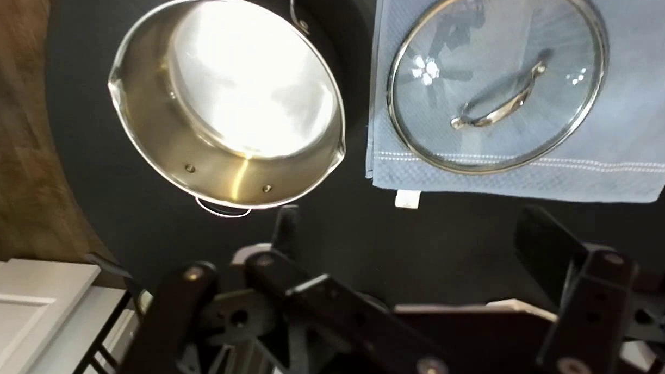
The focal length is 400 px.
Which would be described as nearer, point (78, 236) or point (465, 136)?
point (465, 136)

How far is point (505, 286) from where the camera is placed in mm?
721

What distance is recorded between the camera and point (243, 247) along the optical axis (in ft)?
2.351

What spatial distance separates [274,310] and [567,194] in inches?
22.98

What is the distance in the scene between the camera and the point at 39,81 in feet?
4.850

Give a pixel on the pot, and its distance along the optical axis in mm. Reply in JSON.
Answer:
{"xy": [246, 97], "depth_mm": 541}

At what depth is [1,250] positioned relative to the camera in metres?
2.080

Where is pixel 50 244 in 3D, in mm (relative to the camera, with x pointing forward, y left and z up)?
(2016, 1411, -288)

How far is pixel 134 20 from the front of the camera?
0.498 metres

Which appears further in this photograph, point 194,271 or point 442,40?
point 442,40

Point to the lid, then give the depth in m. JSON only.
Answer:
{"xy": [497, 47], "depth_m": 0.464}

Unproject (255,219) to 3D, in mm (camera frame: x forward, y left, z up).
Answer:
(673, 130, -55)

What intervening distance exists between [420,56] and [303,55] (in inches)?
5.64

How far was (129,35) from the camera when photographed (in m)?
0.399

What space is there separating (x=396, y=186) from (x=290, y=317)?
524 mm

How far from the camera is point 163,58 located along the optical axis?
505 mm

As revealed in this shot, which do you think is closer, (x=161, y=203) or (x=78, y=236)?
(x=161, y=203)

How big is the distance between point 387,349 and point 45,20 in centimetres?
169.0

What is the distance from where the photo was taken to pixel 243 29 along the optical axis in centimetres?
48.7
